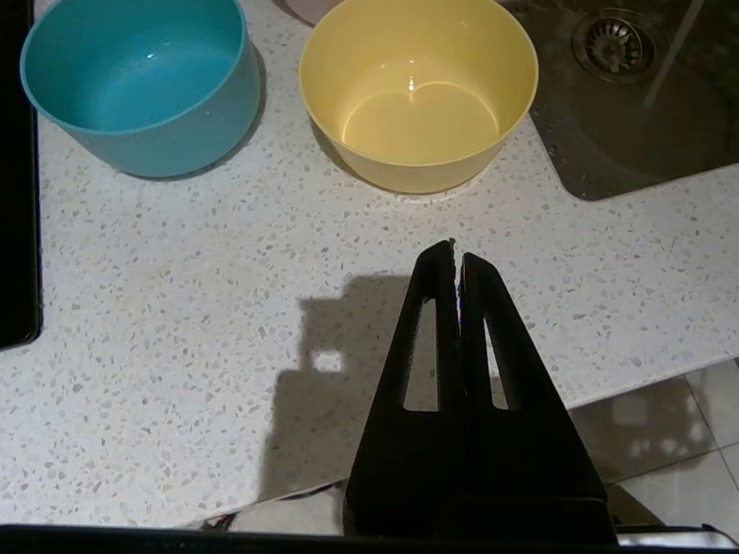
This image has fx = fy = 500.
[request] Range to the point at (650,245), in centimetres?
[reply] 26.7
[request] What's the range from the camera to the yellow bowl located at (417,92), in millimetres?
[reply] 314
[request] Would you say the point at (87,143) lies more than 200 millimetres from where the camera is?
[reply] Yep.
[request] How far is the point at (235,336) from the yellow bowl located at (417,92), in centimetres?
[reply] 18.4
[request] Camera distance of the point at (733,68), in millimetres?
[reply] 303
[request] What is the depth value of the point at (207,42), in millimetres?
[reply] 323
